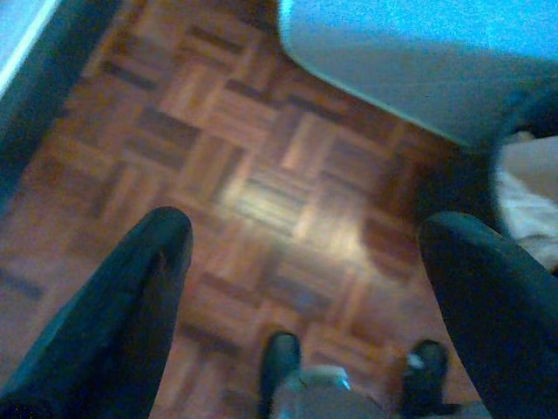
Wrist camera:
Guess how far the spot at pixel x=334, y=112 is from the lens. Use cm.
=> roughly 68.5 cm
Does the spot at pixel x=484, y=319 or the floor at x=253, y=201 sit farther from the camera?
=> the floor at x=253, y=201
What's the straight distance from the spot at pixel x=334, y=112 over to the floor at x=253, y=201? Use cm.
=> roughly 23.2 cm
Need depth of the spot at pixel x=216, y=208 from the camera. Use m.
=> roughly 0.657 m
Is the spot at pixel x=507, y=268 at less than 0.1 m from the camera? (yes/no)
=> yes
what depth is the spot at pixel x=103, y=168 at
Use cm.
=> roughly 65.7 cm
